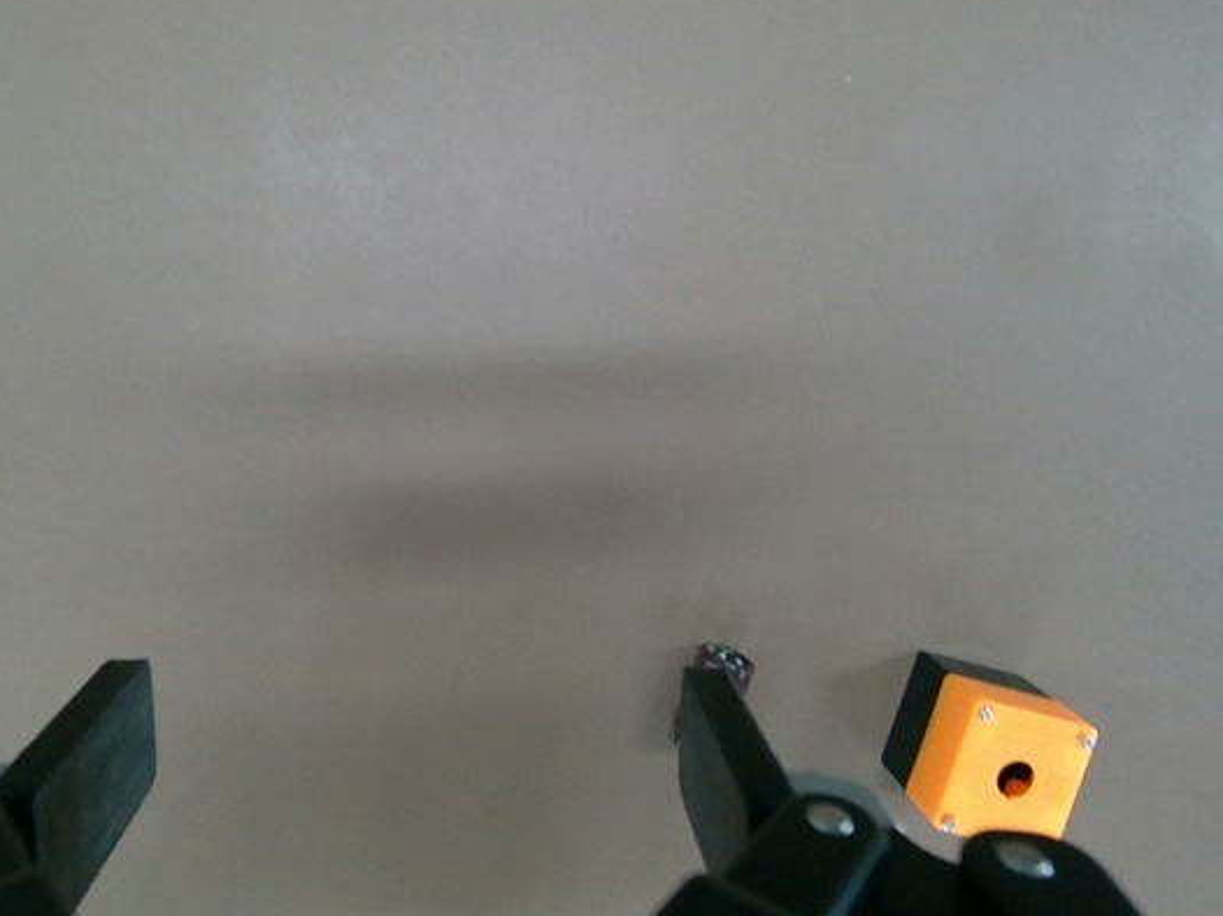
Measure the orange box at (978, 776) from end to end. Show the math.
Real size: about 9.7 cm
Edge pixels: (956, 836), (1015, 677)
Size in the image = sqrt((1015 - 956)^2 + (836 - 677)^2) = 170 px
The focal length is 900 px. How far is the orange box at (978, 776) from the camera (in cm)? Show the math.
Distance = focal length * real size / size in the image = 900 * 9.7 / 170 = 51.4 cm
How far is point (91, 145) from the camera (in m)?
0.488
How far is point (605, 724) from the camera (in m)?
0.541
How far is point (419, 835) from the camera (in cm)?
54.6
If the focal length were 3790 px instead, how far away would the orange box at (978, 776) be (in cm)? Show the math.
Distance = focal length * real size / size in the image = 3790 * 9.7 / 170 = 216.3 cm
